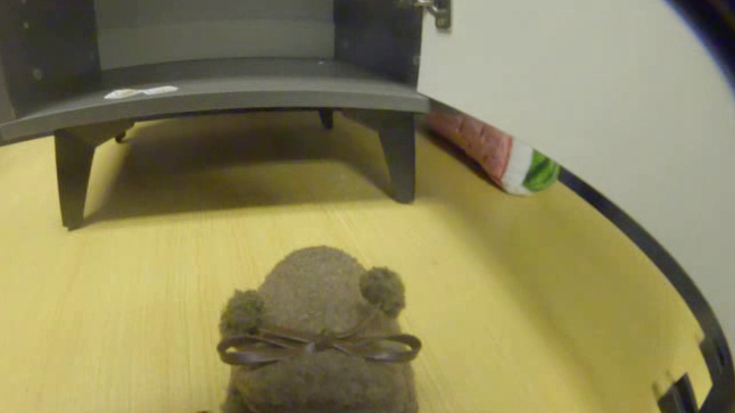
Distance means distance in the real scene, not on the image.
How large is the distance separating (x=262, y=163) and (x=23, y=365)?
1.140 ft

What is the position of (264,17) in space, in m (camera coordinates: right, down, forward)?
(-0.117, -0.323, 0.470)

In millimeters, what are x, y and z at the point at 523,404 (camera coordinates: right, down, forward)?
(115, 133, 196)

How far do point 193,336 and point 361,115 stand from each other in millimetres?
262

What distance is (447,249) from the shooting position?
1.092ft

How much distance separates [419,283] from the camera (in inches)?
11.02

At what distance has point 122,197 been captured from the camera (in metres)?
0.308

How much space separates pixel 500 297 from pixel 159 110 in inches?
11.96

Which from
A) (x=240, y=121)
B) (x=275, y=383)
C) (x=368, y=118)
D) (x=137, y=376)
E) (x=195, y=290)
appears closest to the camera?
(x=275, y=383)

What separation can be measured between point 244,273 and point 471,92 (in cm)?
22.7

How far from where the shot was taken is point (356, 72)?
40.3 centimetres

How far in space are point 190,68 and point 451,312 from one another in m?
0.378

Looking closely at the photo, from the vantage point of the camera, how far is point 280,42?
50.1 cm

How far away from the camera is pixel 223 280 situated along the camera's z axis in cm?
23.8

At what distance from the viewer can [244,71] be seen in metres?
0.347

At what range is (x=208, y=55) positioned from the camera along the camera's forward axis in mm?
464

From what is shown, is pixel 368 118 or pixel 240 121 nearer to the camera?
pixel 368 118

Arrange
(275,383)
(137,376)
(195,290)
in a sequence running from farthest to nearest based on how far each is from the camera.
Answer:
(195,290), (137,376), (275,383)

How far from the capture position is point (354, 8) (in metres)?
0.439

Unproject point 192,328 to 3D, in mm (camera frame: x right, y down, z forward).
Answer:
(-102, 83, 193)

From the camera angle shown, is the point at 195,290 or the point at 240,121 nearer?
the point at 195,290

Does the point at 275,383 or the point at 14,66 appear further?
the point at 14,66

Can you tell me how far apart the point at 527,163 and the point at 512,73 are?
24.1cm
